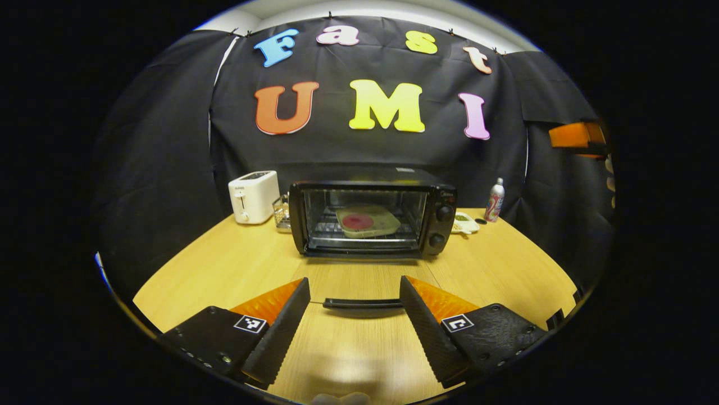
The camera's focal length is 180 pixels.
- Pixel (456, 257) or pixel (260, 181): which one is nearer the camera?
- Pixel (456, 257)
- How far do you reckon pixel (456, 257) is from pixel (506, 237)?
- 0.266 m
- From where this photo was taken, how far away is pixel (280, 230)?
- 0.478 m
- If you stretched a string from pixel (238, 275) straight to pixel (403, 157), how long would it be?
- 0.757 m
